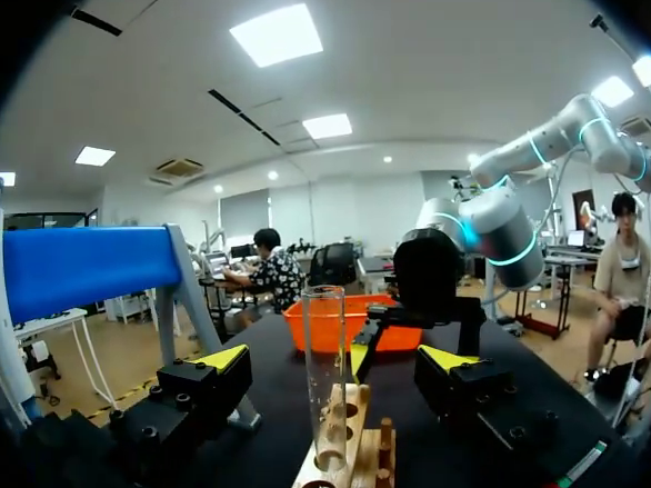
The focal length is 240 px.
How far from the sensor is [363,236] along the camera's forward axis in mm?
5164

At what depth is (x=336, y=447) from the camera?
101 millimetres

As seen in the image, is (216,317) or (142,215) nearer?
(216,317)

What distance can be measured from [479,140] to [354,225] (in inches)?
125.46

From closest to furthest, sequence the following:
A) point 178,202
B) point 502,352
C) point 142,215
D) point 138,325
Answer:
point 502,352 < point 138,325 < point 142,215 < point 178,202

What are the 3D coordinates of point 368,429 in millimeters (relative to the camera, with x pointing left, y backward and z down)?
(-52, -220, 226)

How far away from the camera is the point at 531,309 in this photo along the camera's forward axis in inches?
80.82

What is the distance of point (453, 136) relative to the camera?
3231 millimetres

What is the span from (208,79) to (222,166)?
2471mm

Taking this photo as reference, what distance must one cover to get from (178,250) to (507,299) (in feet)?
12.366

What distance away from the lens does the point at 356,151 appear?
12.641 ft

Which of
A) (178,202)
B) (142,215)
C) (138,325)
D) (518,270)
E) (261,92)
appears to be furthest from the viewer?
(178,202)

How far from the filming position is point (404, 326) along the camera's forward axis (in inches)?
9.92

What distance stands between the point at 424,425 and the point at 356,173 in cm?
533.1

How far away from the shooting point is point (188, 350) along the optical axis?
202.1 centimetres

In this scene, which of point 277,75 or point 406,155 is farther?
point 406,155

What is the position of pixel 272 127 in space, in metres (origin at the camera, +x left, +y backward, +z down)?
(0.717, -2.881, -1.596)

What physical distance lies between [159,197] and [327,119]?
12.934ft

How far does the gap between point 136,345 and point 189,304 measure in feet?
9.930

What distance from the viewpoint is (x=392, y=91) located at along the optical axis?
219.1cm

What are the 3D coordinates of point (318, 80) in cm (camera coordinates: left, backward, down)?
(8.4, -198.7, -167.2)

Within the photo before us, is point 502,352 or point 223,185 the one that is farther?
point 223,185

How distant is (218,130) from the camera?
8.727 ft
